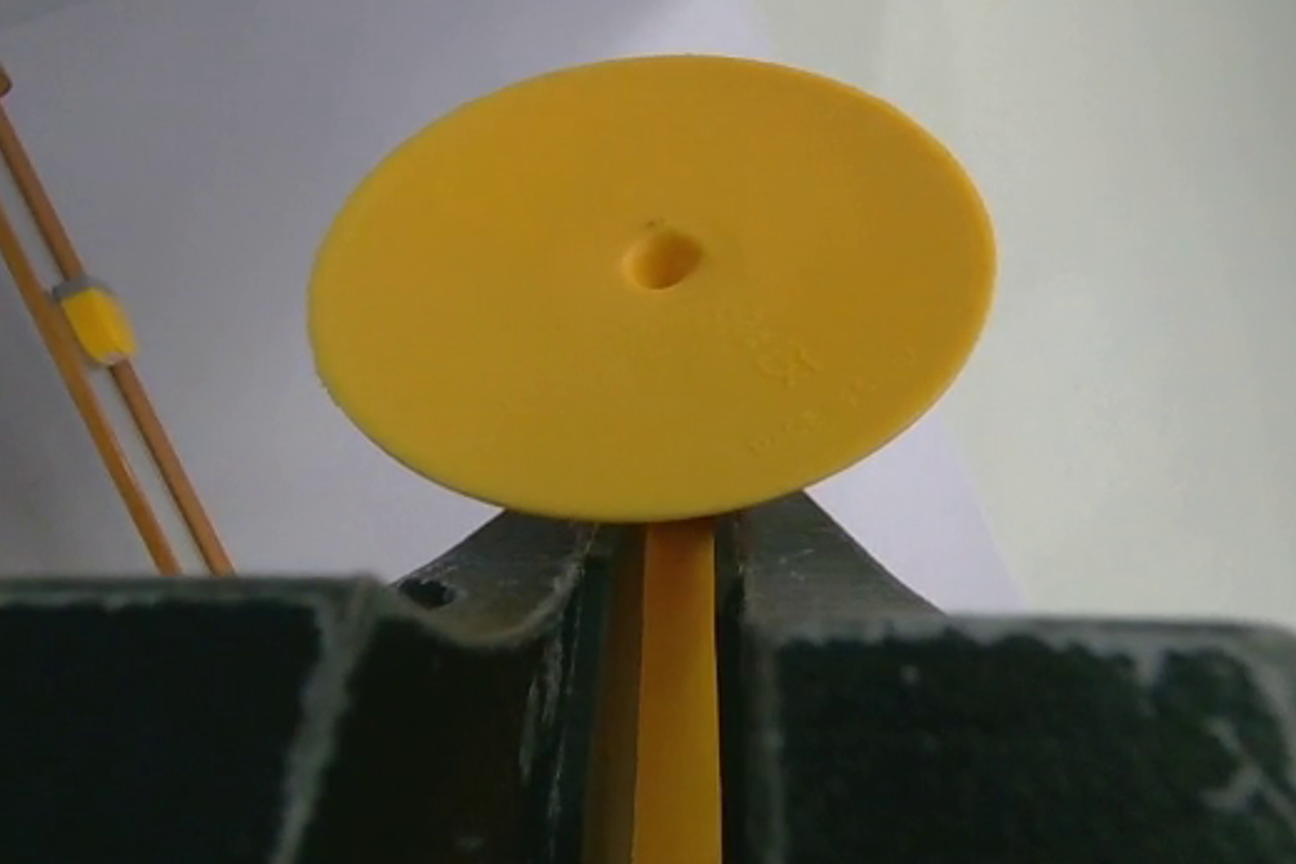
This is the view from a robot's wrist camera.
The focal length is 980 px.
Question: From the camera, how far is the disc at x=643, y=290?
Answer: I'd say 4.1 in.

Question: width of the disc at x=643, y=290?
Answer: 2.8 in, roughly.

